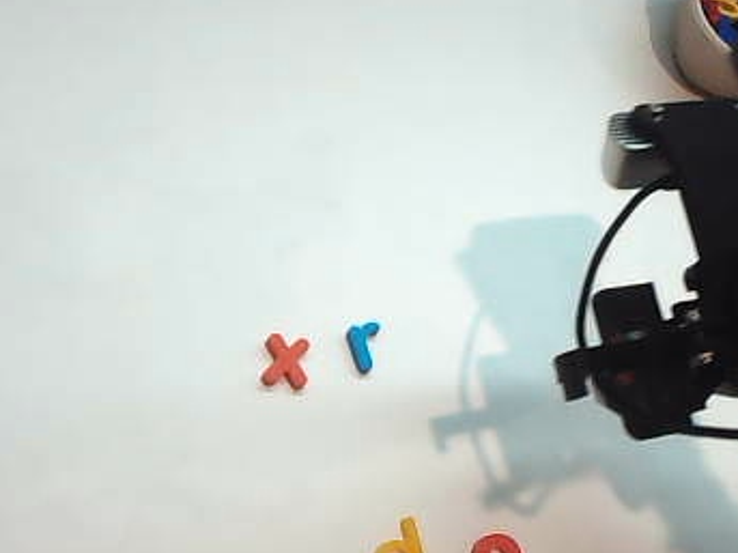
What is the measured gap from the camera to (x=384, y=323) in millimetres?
481

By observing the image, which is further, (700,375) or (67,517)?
(67,517)

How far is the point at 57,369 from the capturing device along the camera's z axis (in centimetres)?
42.8

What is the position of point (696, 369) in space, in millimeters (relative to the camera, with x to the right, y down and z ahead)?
(120, 34, 349)

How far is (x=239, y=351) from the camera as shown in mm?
454

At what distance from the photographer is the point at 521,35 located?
595mm

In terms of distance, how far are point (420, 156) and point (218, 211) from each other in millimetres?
116

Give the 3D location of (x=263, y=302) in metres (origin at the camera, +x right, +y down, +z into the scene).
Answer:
(-0.049, 0.012, 0.468)

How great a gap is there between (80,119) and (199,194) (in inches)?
2.48

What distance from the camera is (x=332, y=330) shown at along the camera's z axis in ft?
1.547

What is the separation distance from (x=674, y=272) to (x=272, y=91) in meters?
0.244

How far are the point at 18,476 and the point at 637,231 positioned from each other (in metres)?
0.346

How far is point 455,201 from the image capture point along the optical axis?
1.726 feet

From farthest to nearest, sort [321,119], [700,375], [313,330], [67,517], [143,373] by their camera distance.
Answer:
1. [321,119]
2. [313,330]
3. [143,373]
4. [67,517]
5. [700,375]

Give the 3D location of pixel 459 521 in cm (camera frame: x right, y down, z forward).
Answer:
(4.1, 11.4, 44.4)

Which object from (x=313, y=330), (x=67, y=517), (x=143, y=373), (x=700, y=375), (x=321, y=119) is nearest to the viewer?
(x=700, y=375)

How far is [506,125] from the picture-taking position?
22.05 inches

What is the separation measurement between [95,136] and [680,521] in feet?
1.120

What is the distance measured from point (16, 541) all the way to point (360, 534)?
0.137m

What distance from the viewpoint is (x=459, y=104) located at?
55.7cm

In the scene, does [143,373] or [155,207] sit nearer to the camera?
[143,373]

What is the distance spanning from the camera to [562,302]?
51.7 cm

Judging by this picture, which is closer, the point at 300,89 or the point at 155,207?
the point at 155,207
